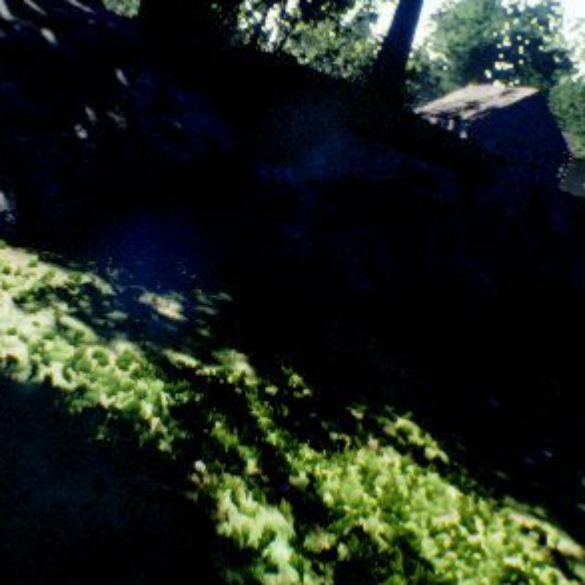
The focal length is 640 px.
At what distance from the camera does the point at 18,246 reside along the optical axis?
676 centimetres

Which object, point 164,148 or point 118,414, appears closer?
point 118,414

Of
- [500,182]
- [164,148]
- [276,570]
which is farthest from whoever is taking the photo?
[500,182]

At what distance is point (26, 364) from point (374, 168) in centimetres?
647

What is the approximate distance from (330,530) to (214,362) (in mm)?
2044

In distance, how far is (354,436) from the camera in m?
5.01

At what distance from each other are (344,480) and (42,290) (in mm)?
3130

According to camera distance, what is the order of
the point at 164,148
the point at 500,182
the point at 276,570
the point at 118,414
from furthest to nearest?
the point at 500,182 → the point at 164,148 → the point at 118,414 → the point at 276,570

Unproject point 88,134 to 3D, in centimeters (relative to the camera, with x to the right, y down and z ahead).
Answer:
(-267, -206, 794)

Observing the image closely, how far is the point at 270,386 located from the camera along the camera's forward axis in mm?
5504

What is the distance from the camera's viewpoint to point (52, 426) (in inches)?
156

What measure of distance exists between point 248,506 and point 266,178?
5.61m

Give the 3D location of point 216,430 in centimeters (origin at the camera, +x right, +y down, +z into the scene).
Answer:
(-52, 88, 440)

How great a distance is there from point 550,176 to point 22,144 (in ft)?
198

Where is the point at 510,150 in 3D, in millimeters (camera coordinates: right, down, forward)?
(19603, -13147, 58486)

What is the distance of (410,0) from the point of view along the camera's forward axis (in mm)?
14081

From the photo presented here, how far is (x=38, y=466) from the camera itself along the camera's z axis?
3581 mm

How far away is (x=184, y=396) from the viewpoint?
4853 millimetres

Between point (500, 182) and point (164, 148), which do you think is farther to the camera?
point (500, 182)

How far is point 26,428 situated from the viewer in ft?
12.6

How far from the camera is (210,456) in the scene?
4.12m

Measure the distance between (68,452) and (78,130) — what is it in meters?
5.36
